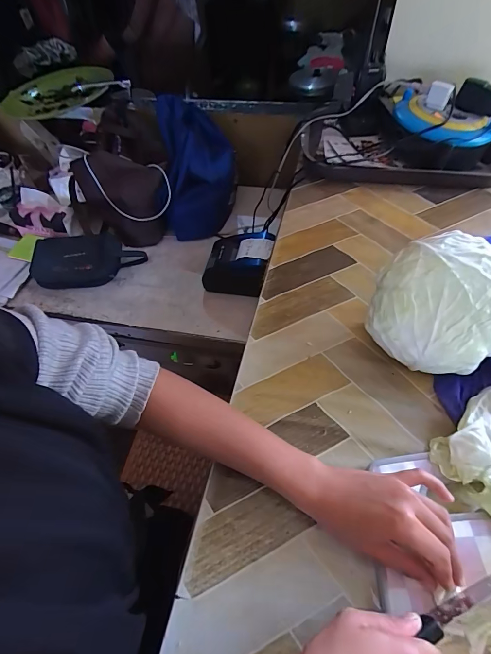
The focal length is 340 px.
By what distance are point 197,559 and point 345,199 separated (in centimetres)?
57.8

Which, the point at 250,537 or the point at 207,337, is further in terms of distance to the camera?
the point at 207,337

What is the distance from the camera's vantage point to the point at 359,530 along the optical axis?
284mm

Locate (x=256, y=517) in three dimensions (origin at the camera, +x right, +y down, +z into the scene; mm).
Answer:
(11, 186, 335)

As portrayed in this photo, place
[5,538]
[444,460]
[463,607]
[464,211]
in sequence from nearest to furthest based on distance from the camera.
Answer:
[5,538]
[463,607]
[444,460]
[464,211]

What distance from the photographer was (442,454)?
1.142 feet

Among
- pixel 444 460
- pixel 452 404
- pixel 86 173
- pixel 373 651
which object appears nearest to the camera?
pixel 373 651

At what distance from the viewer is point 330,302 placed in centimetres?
48.6

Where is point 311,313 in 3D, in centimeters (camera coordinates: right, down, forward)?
(9.2, -1.8, 47.5)

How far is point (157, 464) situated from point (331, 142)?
738 millimetres

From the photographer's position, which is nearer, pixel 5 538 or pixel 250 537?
pixel 5 538

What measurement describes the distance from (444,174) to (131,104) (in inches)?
29.14

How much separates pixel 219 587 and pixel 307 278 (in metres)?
0.384

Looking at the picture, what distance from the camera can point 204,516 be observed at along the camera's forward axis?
1.105ft

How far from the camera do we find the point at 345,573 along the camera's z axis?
30.5 cm

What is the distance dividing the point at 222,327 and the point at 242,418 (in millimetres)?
361

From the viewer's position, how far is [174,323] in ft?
2.291

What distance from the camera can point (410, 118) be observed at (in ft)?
2.122

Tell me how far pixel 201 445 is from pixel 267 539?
106 millimetres

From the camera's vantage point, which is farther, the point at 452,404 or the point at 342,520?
the point at 452,404

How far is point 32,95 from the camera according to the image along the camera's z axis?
0.858 meters

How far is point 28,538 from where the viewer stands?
0.593 ft

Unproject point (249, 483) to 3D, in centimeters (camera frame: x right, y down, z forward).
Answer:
(0.4, 16.1, 35.5)
